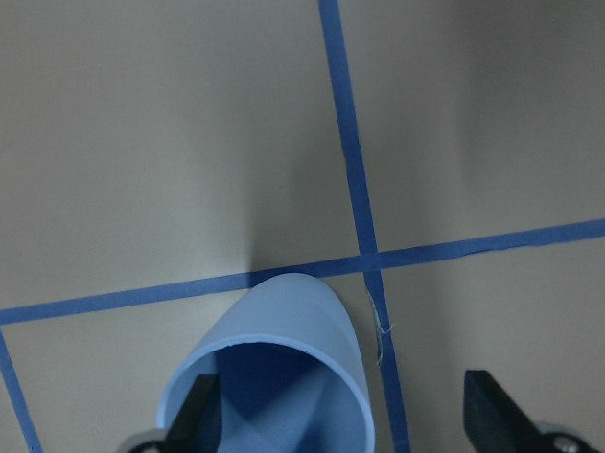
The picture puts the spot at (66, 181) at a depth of 10.9 in.
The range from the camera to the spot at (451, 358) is 10.9 in.
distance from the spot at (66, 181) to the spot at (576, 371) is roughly 13.1 in
